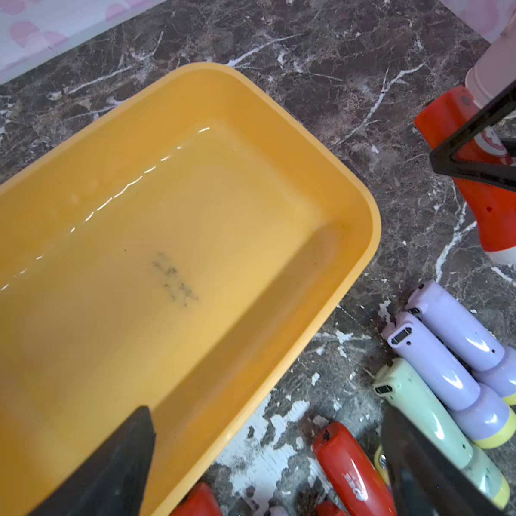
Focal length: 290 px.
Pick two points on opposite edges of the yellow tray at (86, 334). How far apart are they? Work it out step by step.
Physical size ≈ 24.8 cm
Edges: (28, 166), (224, 446)
Apparent size = √((224 - 28)² + (446 - 166)²) = 342 px
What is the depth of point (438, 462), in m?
0.069
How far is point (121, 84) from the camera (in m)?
0.352
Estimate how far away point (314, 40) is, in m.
0.408
